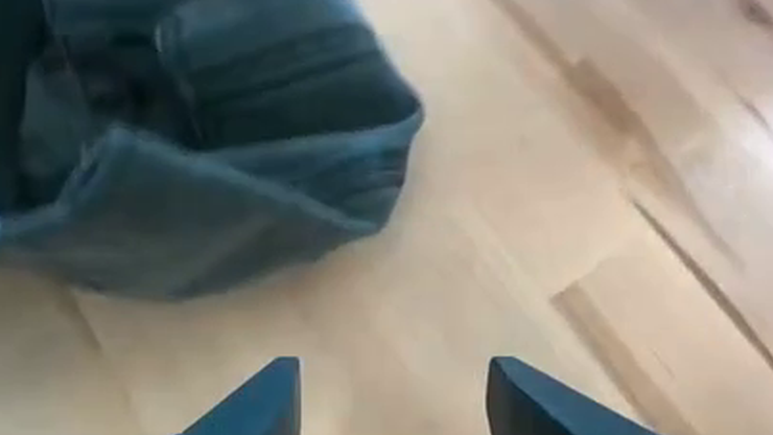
left-right and up-down from the tool axis to the cloth at [46, 140]	Left: 0.115 m and up: 0.027 m
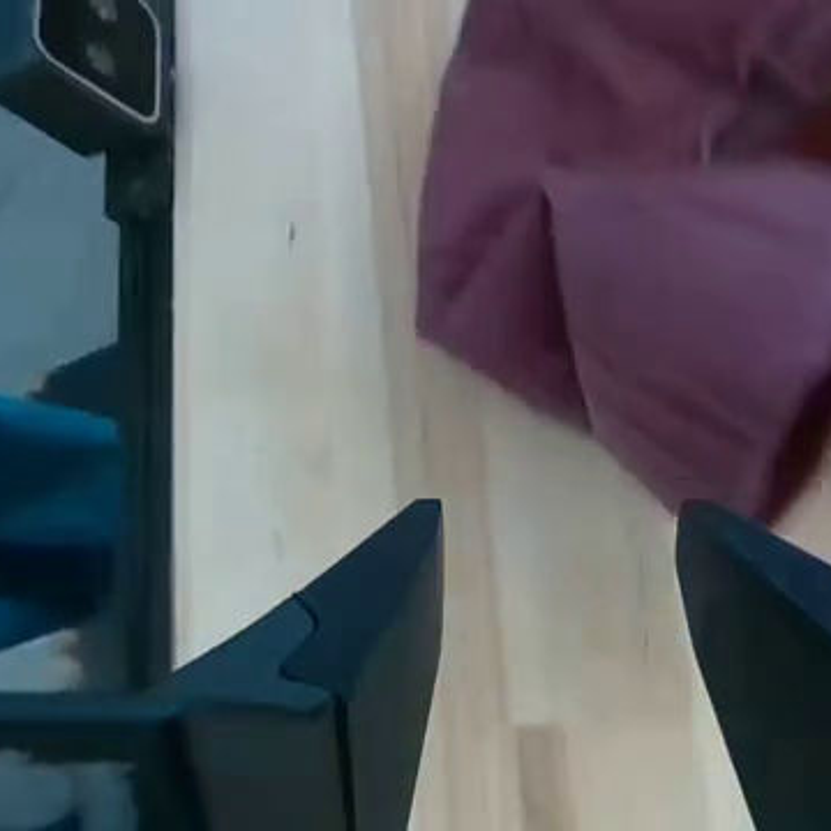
left-right and up-down from the tool axis to the ribbed maroon fabric at [716, 118]	Right: 0.043 m and up: 0.059 m
